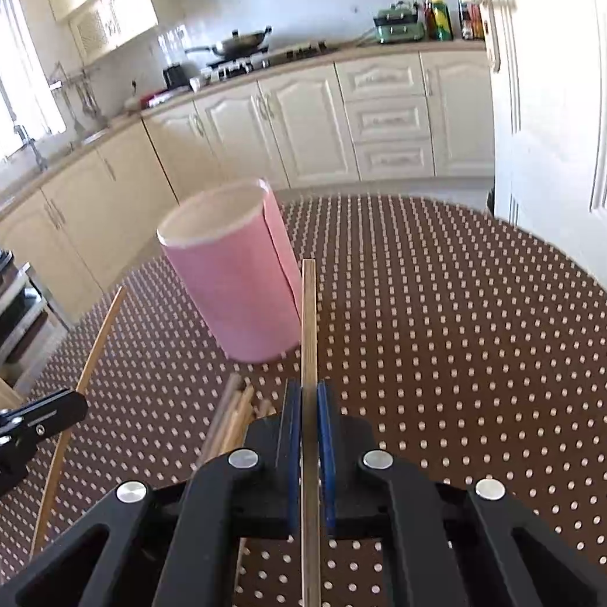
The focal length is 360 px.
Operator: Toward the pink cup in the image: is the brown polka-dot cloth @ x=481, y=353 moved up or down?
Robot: Up
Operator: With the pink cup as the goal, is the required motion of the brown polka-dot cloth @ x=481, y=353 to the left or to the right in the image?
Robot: Left
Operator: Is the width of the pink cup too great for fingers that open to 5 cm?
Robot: Yes
